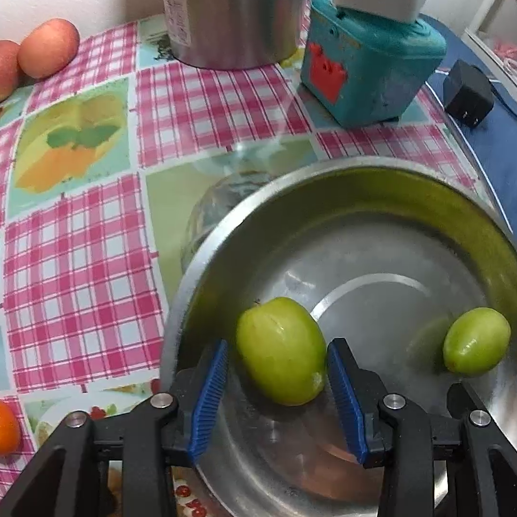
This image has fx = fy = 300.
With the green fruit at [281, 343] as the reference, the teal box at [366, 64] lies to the right in the picture.
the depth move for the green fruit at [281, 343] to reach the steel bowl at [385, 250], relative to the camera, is farther
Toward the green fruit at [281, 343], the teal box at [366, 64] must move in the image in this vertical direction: down.
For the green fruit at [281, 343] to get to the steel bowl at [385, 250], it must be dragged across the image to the right.
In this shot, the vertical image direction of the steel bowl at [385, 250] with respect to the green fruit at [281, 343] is up.
